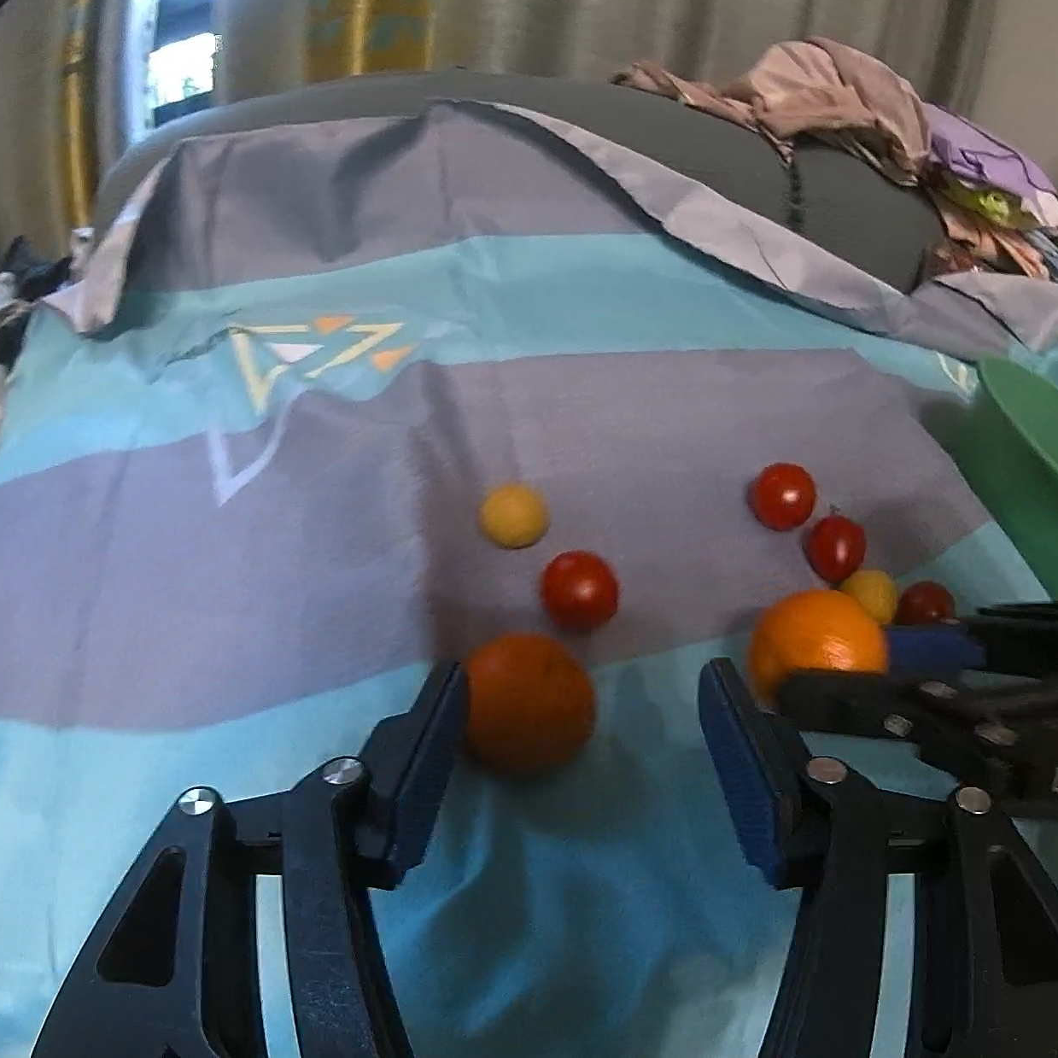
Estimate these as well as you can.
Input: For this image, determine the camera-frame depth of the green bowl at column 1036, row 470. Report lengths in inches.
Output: 8 in
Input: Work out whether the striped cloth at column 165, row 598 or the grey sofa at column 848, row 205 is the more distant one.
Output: The grey sofa
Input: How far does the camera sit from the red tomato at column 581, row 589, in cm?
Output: 18 cm
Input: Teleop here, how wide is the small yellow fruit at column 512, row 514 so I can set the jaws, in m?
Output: 0.03 m
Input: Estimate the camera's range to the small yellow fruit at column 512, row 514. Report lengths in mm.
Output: 199 mm
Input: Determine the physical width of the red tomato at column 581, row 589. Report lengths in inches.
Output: 1 in
